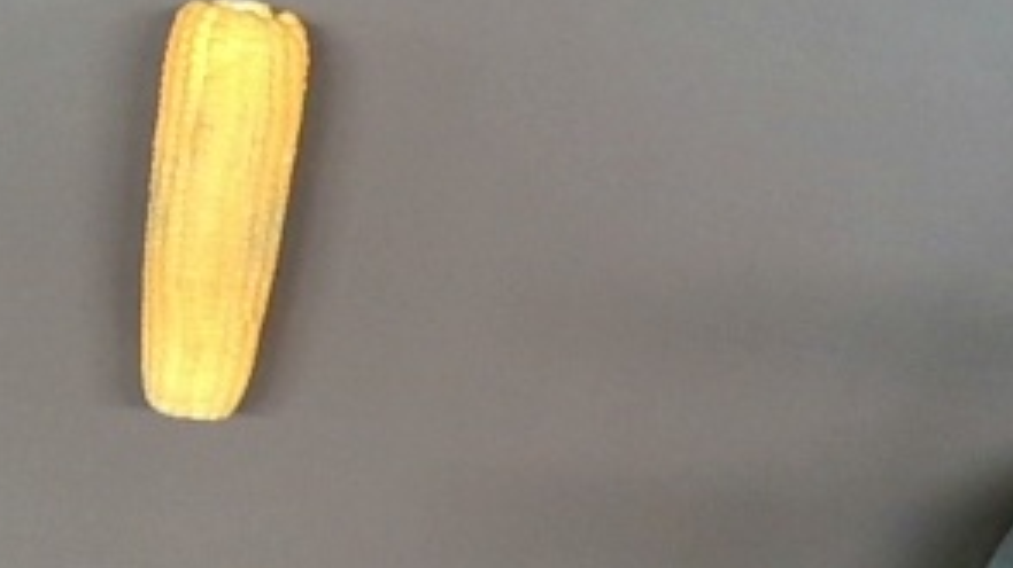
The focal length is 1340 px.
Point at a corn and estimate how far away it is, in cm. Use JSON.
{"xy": [236, 56], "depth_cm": 46.1}
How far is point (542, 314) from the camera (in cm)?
52.9
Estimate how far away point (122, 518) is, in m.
0.54
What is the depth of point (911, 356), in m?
0.54
